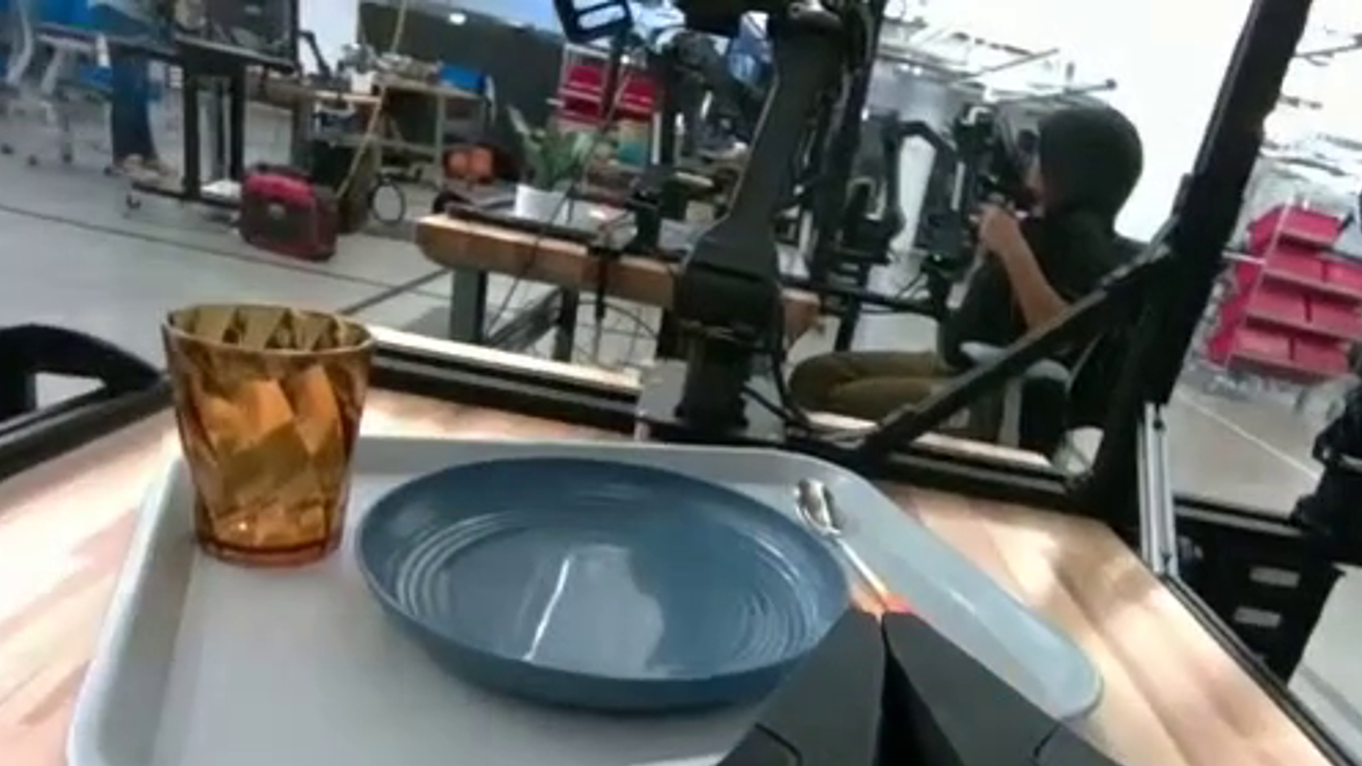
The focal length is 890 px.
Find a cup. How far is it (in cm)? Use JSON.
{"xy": [270, 366], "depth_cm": 40.8}
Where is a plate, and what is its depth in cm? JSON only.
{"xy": [594, 580], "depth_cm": 49.9}
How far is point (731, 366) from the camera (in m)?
0.740
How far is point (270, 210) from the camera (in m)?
4.678
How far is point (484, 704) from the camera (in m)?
0.380
